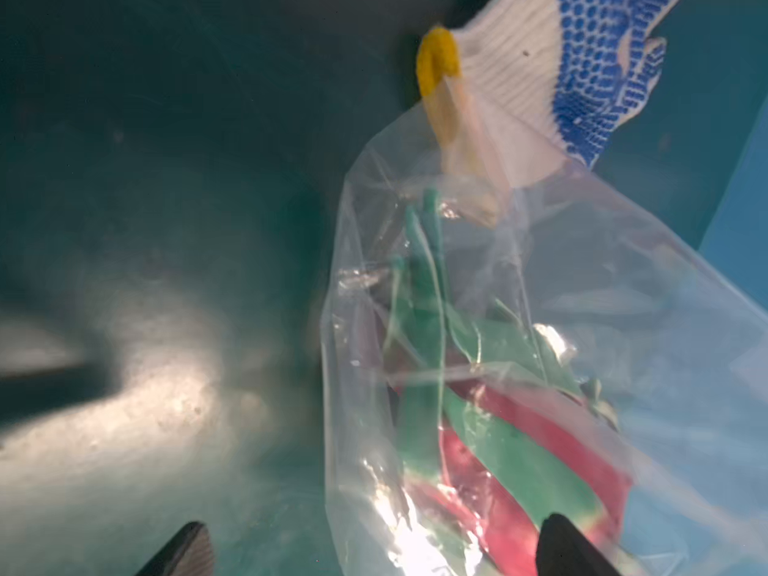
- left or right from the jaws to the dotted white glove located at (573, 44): Right
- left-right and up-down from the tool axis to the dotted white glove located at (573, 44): Right by 7 cm; up by 9 cm
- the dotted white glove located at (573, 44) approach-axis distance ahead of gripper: 10 cm
